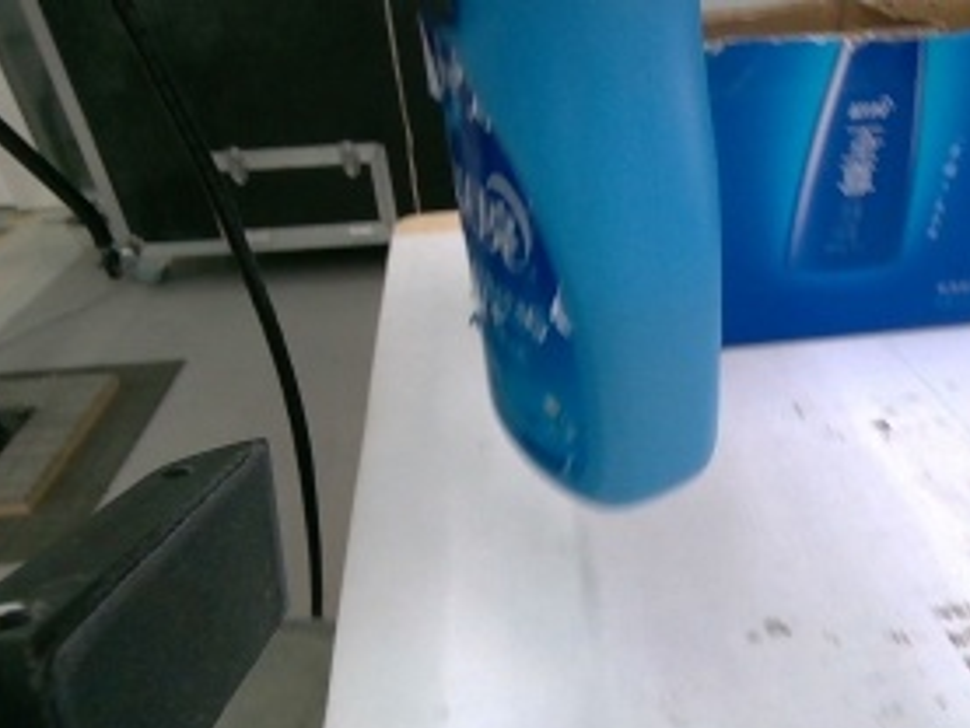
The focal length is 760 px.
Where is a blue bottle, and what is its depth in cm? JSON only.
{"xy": [569, 78], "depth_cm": 12.9}
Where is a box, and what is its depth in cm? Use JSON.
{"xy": [905, 110], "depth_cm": 36.8}
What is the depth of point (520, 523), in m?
0.330
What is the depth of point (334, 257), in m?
2.163
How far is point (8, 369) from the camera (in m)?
1.761
